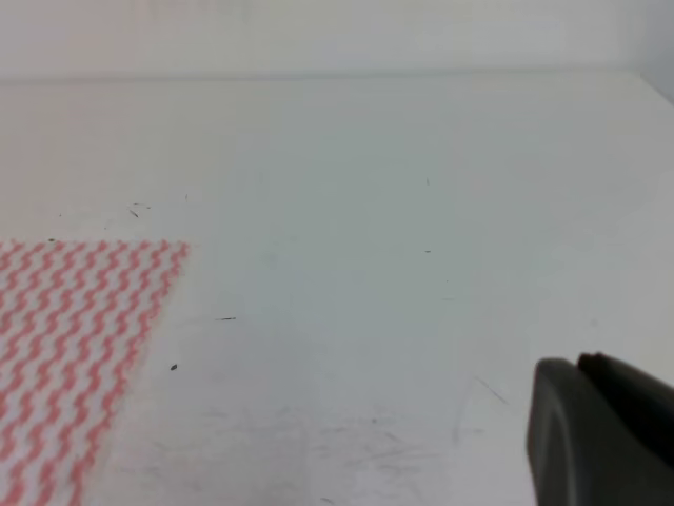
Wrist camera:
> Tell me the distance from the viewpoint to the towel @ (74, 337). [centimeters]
34.9 cm
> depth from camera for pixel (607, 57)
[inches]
27.2 in
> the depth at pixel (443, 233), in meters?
0.429 m
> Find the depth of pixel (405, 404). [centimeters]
30.1 cm
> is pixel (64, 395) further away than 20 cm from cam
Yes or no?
yes
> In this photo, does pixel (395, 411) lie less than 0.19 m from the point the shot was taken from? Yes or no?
no
